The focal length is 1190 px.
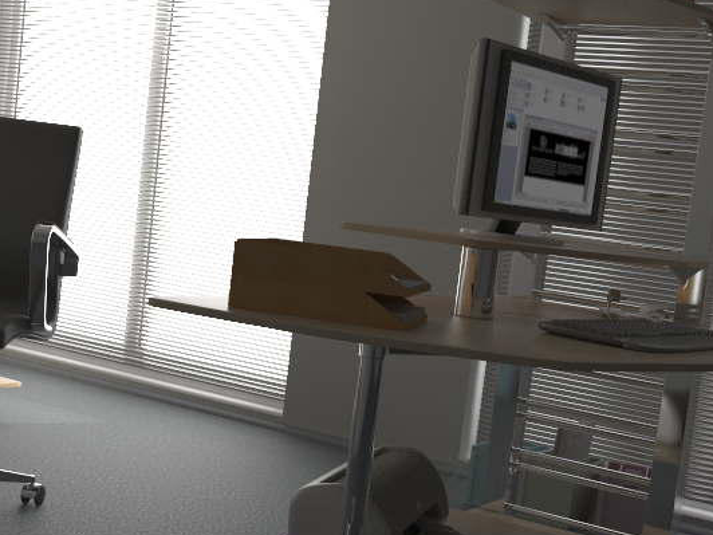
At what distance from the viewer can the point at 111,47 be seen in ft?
17.6

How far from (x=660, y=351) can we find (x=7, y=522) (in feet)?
6.04

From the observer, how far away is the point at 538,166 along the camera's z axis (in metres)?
2.68

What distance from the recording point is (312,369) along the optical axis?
4.62 m

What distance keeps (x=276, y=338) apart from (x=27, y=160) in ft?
5.31

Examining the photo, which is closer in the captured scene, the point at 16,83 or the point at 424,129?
the point at 424,129

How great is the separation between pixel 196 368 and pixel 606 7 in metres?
2.87

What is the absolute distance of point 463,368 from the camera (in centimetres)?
425

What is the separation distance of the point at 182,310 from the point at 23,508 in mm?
1509

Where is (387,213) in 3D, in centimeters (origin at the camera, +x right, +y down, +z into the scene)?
(12, -20, 444)

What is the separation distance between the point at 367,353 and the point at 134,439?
2490mm

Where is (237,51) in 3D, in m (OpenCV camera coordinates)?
(-0.49, -0.90, 5.08)

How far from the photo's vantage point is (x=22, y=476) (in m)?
3.28

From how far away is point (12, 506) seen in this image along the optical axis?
10.7 feet

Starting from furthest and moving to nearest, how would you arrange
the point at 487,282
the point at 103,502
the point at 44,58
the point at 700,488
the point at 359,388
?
the point at 44,58 > the point at 700,488 > the point at 103,502 > the point at 487,282 > the point at 359,388

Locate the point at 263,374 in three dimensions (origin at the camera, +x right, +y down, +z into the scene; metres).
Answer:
(-0.38, 0.44, 4.84)

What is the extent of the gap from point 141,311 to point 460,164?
114 inches

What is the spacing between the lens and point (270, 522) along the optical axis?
3371 mm

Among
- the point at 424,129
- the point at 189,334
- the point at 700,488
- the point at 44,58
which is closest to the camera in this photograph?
the point at 700,488

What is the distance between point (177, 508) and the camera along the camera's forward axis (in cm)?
341

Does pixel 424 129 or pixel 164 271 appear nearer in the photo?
pixel 424 129

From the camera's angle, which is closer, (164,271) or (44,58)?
(164,271)

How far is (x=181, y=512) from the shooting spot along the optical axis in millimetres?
3373
